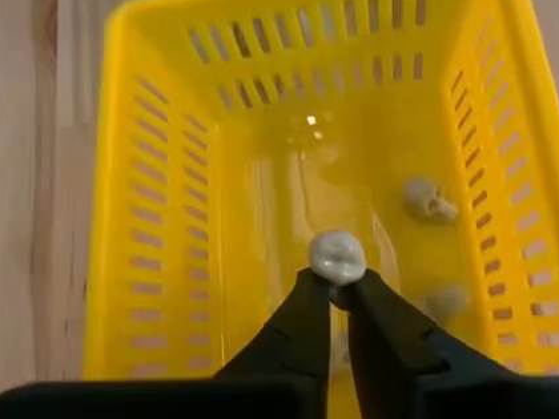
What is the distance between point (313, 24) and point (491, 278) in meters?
0.094

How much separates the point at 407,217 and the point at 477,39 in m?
0.059

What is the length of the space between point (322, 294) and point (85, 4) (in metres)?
0.200

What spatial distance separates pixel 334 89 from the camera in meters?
0.157

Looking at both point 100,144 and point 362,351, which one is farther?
point 100,144

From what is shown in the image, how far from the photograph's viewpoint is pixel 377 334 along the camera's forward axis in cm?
7.3

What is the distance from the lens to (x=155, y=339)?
12.0 cm

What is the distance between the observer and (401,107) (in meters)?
0.158

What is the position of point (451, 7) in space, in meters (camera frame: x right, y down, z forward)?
(0.051, -0.059, 0.124)

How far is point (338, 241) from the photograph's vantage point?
0.348 ft

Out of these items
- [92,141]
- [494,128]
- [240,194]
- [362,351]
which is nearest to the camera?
[362,351]

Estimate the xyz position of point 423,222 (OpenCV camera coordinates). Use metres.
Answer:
(0.050, 0.005, 0.145)

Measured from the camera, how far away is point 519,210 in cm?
10.4

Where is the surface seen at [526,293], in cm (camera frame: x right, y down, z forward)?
(6.2, 2.1, 10.4)

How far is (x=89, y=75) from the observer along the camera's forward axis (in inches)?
7.95

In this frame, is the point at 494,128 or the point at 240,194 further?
the point at 240,194

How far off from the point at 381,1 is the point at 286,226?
7.9 centimetres

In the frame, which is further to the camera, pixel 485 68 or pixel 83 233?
pixel 83 233

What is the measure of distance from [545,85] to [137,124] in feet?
0.349

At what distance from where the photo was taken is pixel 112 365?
10.4cm

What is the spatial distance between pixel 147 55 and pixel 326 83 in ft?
0.200

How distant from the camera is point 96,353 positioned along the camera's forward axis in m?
0.101

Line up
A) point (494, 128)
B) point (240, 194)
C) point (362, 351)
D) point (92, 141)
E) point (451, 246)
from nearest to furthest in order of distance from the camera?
point (362, 351) < point (494, 128) < point (451, 246) < point (240, 194) < point (92, 141)
